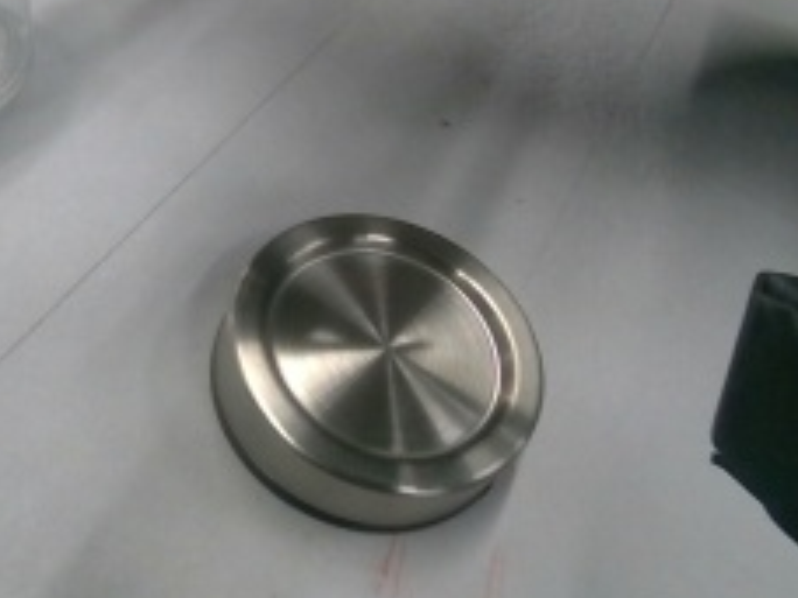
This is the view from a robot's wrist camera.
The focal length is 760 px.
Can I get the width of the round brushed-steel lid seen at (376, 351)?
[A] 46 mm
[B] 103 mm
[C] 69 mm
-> [C] 69 mm
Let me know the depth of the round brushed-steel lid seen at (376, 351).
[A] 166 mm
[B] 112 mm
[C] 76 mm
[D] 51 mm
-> [A] 166 mm
